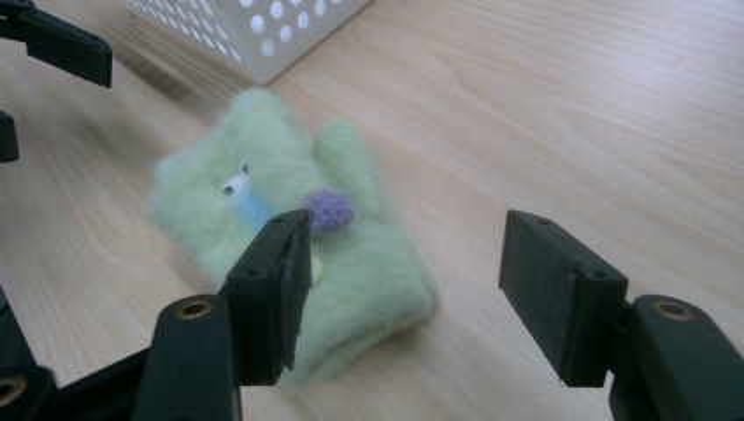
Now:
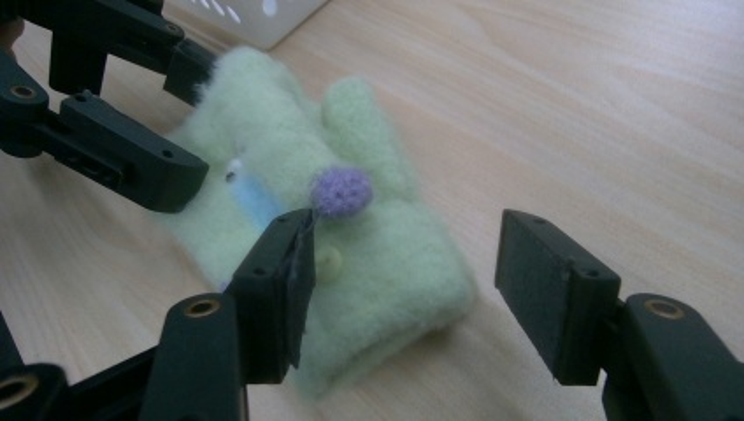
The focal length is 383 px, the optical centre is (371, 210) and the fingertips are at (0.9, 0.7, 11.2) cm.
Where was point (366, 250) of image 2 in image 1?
[344, 261]
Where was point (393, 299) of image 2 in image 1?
[365, 302]
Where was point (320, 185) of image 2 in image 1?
[312, 201]
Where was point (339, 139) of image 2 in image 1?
[327, 170]
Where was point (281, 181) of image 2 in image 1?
[281, 196]
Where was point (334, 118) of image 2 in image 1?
[323, 153]
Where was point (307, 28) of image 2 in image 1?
[300, 67]
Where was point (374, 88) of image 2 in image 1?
[357, 124]
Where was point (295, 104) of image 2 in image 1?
[299, 137]
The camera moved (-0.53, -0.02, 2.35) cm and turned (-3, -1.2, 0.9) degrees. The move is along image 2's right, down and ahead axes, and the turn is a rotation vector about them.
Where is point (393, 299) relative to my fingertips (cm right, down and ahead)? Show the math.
Match in image 1: (365, 302)
Lens distortion: small
With the camera's turn undone = (365, 302) rotated by (3, 1.2, -0.9) degrees = (374, 281)
Disparity in x = 374 - 393 = -19 px
Pixels from centre = 374 - 371 = 3 px
Depth = (focal length * move right - pixels from centre * move ahead) / disparity = (383 * (-0.53) - 3 * 2.35) / (-19) = (-202.99 - 7.05) / (-19) = -210.04 / (-19) = 11.1 cm
Right of the camera = (x - centre x) * depth / focal length = (393 - 371) * 11.1 / 383 = 0.6 cm
Down from the camera = (y - centre y) * depth / focal length = (299 - 210) * 11.1 / 383 = 2.6 cm
Offset = (right, down, depth) - fingertips = (0.6, 2.6, 11.1) - (0.9, 0.7, 11.2) = (-0.3, 1.9, -0.1) cm
Would the fingertips close on that exact spot? maybe
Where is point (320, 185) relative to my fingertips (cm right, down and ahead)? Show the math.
Match in image 1: (312, 201)
Lens distortion: small
With the camera's turn undone = (312, 201) rotated by (3, 1.2, -0.9) degrees = (320, 182)
Disparity in y = 182 - 185 = -3 px, too small to triangulate
Depth ≈ 10.5 cm
Right of the camera = (x - centre x) * depth / focal length = (320 - 371) * 10.5 / 383 = -1.4 cm
Down from the camera = (y - centre y) * depth / focal length = (185 - 210) * 10.5 / 383 = -0.7 cm
Offset = (right, down, depth) - fingertips = (-1.4, -0.7, 10.5) - (0.9, 0.7, 11.2) = (-2.3, -1.4, -0.7) cm
Would the fingertips close on that exact spot? maybe
